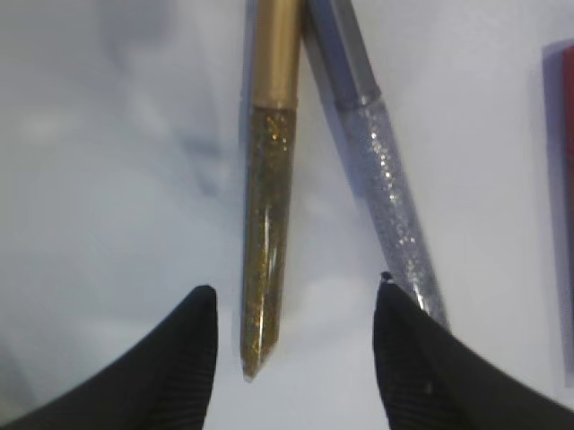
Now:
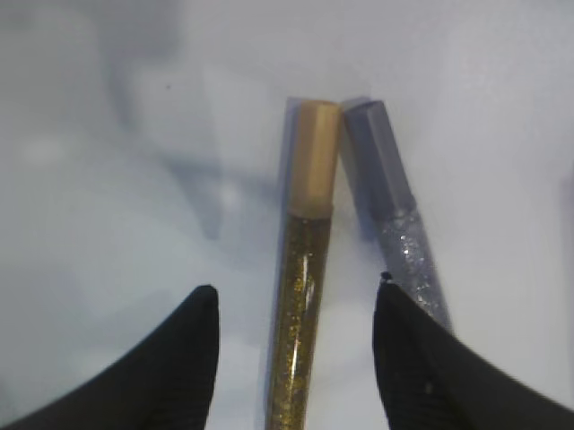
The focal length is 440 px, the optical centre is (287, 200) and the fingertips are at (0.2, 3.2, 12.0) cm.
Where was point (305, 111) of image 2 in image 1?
out of view
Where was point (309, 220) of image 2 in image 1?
[273, 111]
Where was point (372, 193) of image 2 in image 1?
[336, 81]
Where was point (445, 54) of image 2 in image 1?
out of view
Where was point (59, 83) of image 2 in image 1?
out of view
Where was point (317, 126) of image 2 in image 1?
[277, 8]
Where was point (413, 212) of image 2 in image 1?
[378, 101]
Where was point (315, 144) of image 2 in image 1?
[275, 28]
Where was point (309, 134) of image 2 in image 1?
[270, 18]
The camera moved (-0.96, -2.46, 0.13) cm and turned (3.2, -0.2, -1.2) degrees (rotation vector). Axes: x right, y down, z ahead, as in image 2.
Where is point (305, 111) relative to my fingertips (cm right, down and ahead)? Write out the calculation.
Same point in image 1: out of view, so can't triangulate
Estimated depth ≈ 12.0 cm
Right of the camera = (x - centre x) · depth / focal length = (305 - 287) · 12.0 / 440 = 0.5 cm
Down from the camera = (y - centre y) · depth / focal length = (111 - 200) · 12.0 / 440 = -2.4 cm
From the fingertips = (right, down, depth) - fingertips = (0.5, -2.4, 12.0) - (0.2, 3.2, 12.0) = (0.3, -5.6, 0.0) cm
Between the fingers? no
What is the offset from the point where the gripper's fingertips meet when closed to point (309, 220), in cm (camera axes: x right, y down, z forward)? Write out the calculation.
Same point in image 1: (273, 111)
Lens distortion: small
Corrected for the turn = (273, 111) rotated by (-3.2, 0.2, 1.2) degrees = (276, 136)
Parallax in y = 136 - 220 = -84 px
Pixels from centre = 136 - 200 = -64 px
Depth = (focal length · move down - pixels from centre · move ahead) / parallax = (440 · (-2.46) - (-64) · 0.13) / (-84) = (-1082.4 - (-8.32)) / (-84) = -1074.08 / (-84) = 12.8 cm
Right of the camera = (x - centre x) · depth / focal length = (309 - 287) · 12.8 / 440 = 0.6 cm
Down from the camera = (y - centre y) · depth / focal length = (220 - 200) · 12.8 / 440 = 0.6 cm
From the fingertips = (right, down, depth) - fingertips = (0.6, 0.6, 12.8) - (0.2, 3.2, 12.0) = (0.4, -2.6, 0.8) cm
Between the fingers? no
